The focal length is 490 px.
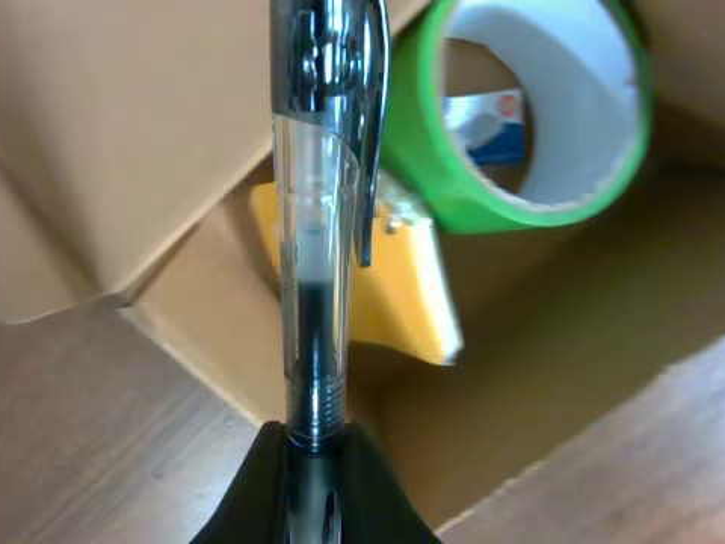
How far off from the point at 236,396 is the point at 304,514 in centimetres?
7.9

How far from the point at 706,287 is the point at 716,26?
0.082 meters

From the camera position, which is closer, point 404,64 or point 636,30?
point 404,64

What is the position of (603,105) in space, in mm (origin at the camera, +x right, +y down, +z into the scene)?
(88, -61, 187)

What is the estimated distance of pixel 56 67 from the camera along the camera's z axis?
0.128m

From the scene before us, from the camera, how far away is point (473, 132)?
0.705 ft

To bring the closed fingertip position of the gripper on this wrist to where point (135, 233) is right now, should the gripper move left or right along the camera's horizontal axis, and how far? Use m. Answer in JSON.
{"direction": "left", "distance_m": 0.055}

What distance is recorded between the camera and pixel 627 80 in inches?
7.08

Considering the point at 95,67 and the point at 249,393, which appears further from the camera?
the point at 249,393

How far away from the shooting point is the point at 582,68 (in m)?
0.189

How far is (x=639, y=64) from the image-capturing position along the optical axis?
179 millimetres

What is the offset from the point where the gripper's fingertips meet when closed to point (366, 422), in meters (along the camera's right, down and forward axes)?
(0.010, 0.038, 0.139)

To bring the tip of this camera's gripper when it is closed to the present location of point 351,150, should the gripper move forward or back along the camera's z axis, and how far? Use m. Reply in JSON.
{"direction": "back", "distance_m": 0.022}

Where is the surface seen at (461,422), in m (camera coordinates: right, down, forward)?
(0.040, 0.062, 0.205)

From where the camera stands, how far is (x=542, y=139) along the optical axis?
0.720ft

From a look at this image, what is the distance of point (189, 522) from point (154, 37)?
0.902 feet

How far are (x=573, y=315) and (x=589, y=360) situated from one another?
0.095ft

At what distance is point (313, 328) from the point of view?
80 millimetres

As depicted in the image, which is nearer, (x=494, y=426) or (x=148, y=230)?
(x=148, y=230)

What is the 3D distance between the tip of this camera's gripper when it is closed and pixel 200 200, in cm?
7.3

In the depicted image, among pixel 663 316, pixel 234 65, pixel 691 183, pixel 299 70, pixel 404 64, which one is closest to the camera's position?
pixel 299 70

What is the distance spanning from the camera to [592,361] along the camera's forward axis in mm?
183

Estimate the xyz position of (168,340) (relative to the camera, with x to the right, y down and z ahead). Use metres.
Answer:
(-0.059, 0.021, 0.143)

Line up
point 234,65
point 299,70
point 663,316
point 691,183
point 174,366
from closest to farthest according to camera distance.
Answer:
point 299,70 < point 234,65 < point 663,316 < point 691,183 < point 174,366

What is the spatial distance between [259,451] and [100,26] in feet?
0.391

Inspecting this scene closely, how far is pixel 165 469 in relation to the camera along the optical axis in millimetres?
275

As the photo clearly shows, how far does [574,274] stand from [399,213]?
10.0 cm
